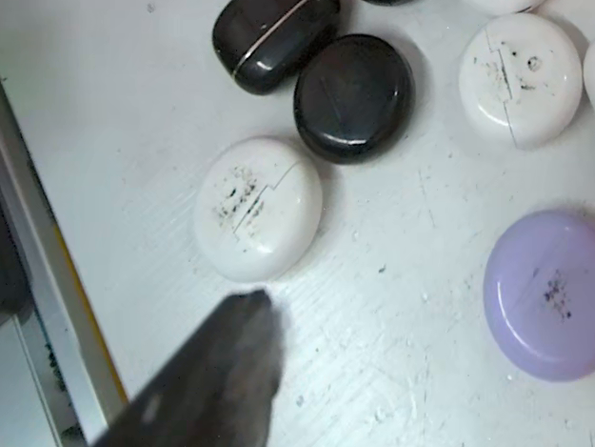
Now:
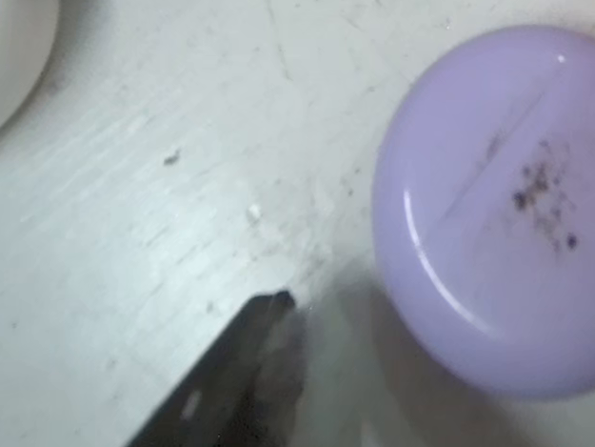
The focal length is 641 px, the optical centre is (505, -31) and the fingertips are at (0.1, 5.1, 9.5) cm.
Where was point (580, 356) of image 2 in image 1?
[571, 365]
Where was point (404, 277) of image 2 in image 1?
[498, 329]
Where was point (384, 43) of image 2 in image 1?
[481, 210]
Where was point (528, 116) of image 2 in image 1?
[550, 257]
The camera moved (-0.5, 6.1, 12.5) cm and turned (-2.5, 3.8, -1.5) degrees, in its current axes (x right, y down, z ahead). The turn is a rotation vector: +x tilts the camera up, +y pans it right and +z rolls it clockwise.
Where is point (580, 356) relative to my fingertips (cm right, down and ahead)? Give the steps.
Same point in image 1: (571, 365)
Lens distortion: small
Without the rotation = (571, 365) rotated by (2.5, -3.8, 1.5) degrees = (517, 327)
Disparity in x = 517 − 580 = -63 px
Pixels from centre = 517 − 505 = 12 px
Depth = (focal length × move right − pixels from centre × move ahead) ÷ disparity = (641 × (-0.5) − 12 × 12.5) ÷ (-63) = (-320.5 − 150) ÷ (-63) = -470.5 ÷ (-63) = 7.5 cm
Right of the camera ≈ 0.9 cm
Down from the camera ≈ 4.2 cm
Offset = (right, down, depth) − fingertips = (0.9, 4.2, 7.5) − (0.1, 5.1, 9.5) = (0.8, -0.9, -2.0) cm
Between the fingers? maybe
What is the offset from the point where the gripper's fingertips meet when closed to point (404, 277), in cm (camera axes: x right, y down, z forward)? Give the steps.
Same point in image 1: (498, 329)
Lens distortion: small
Without the rotation = (498, 329) rotated by (2.5, -3.8, 1.5) degrees = (447, 293)
Disparity in x = 447 − 404 = 43 px
Pixels from centre = 447 − 505 = -58 px
Depth = (focal length × move right − pixels from centre × move ahead) ÷ disparity = (641 × (-0.5) − (-58) × 12.5) ÷ 43 = (-320.5 − (-725)) ÷ 43 = 404.5 ÷ 43 = 9.4 cm
Right of the camera ≈ -1.5 cm
Down from the camera ≈ 4.2 cm
Offset = (right, down, depth) − fingertips = (-1.5, 4.2, 9.4) − (0.1, 5.1, 9.5) = (-1.6, -0.9, -0.1) cm
Between the fingers? yes
